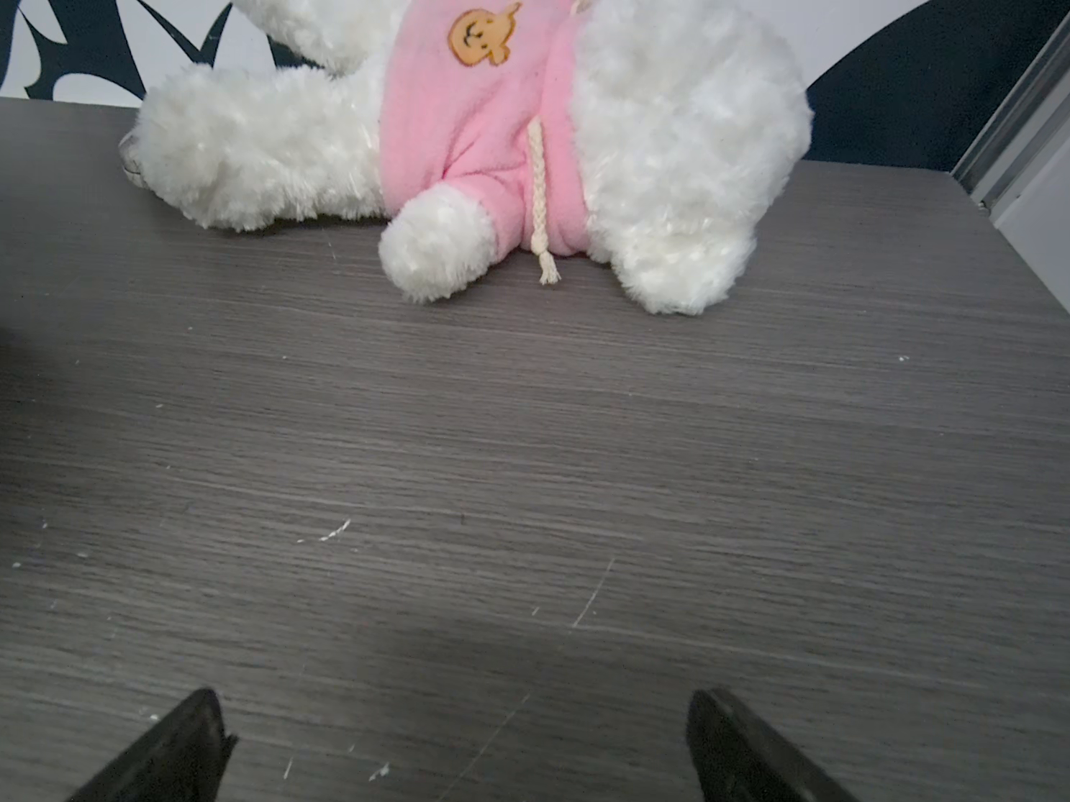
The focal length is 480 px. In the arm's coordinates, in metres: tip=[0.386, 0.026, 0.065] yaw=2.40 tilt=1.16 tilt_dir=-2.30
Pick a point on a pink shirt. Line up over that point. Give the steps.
Pink shirt: at (475, 148)
Where the gripper would land: (478, 757)
Gap right in the image ≈ -0.001 m
Gap up in the image ≈ 0.210 m
Image right, in the arm's axes = (cos(yaw), sin(yaw)) = (cos(2.40), sin(2.40)) = (-0.737, 0.675)
Image up, in the arm's axes = (-sin(yaw), cos(yaw)) = (-0.675, -0.737)
Move = gap right × image right + gap up × image up = -0.001 × (-0.737, 0.675) + 0.210 × (-0.675, -0.737) = (-0.141, -0.155) m
Target = tip + move = (0.386, 0.026) + (-0.141, -0.155) = (0.245, -0.129) m
Distance to move = √((-0.141)² + (-0.155)²) = 0.210 m
Lined up already (within 0.02 m)? 0.210 ≥ 0.02, so no
